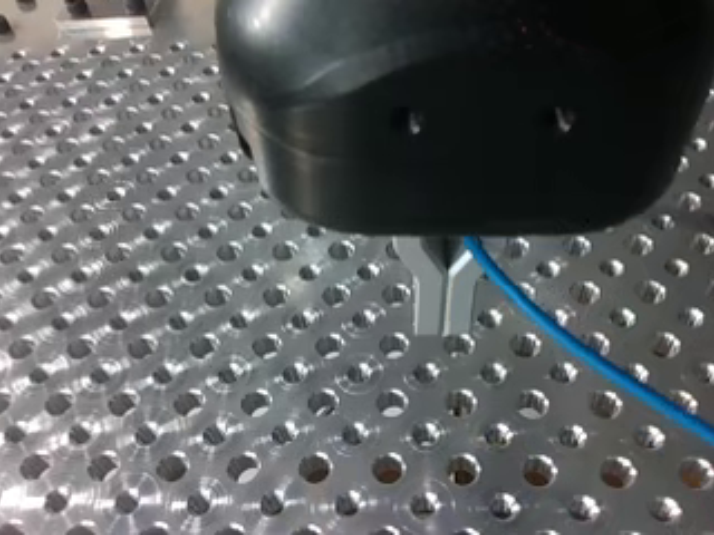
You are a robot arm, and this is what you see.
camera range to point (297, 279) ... 23.1 cm
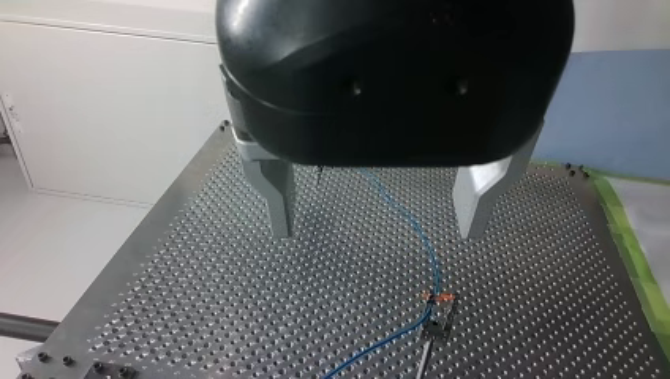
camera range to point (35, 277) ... 160.1 cm
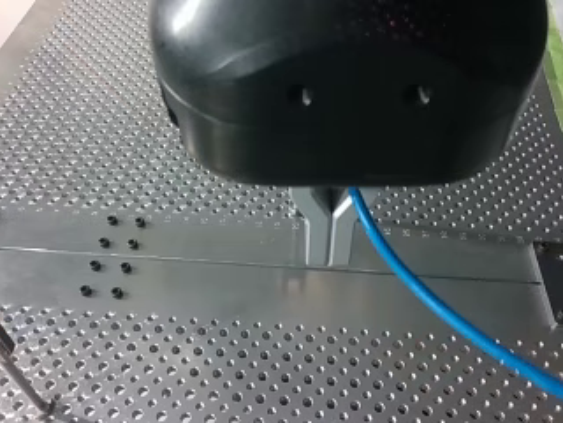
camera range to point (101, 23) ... 84.7 cm
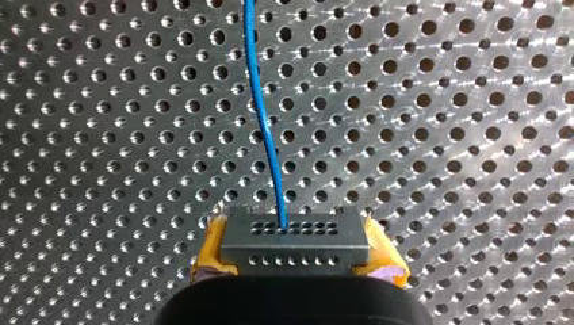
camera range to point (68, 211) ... 29.4 cm
